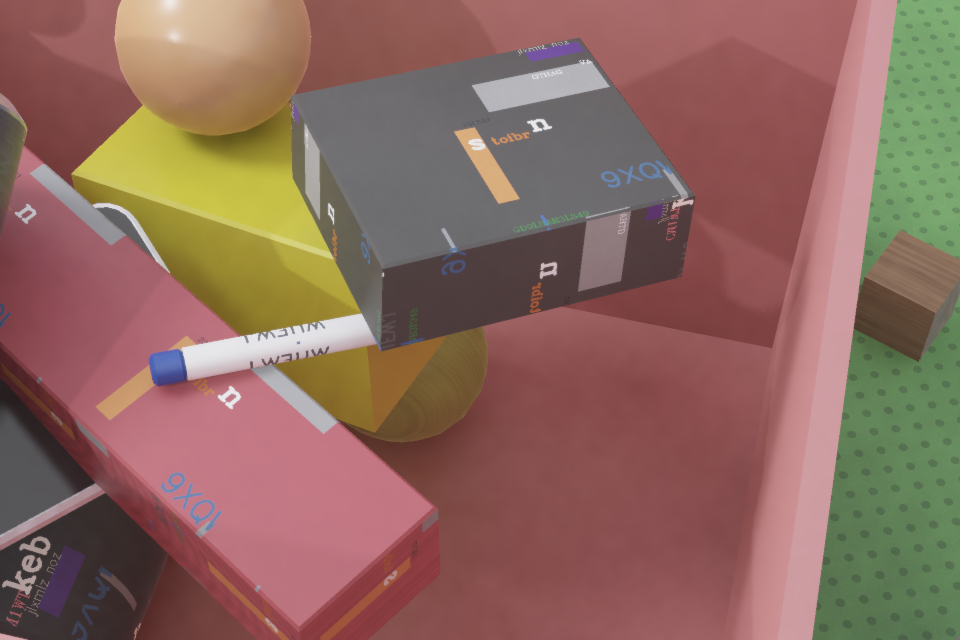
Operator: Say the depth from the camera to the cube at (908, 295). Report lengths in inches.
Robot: 26.2 in.
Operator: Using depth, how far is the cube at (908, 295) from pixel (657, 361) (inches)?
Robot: 3.6 in.
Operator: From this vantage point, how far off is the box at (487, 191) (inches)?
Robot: 18.5 in.
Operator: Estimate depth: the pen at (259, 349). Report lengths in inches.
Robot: 18.5 in.
